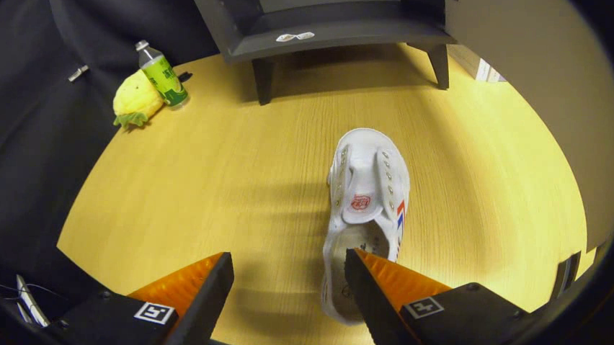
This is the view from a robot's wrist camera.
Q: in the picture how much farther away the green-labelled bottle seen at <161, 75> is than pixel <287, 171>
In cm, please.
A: 7.6 cm.
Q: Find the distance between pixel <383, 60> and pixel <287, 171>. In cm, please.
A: 33.4 cm.
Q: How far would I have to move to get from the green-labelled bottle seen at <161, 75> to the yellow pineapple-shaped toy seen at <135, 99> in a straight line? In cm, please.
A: 10.8 cm.
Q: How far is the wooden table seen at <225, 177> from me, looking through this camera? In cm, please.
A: 33.6 cm.
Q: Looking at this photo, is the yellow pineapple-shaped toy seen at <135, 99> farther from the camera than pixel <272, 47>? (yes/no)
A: Yes.
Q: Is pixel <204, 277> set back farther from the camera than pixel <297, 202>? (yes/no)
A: No.
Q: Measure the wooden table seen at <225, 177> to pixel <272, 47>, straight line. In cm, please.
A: 22.9 cm.
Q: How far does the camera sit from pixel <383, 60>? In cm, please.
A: 41.8 cm.
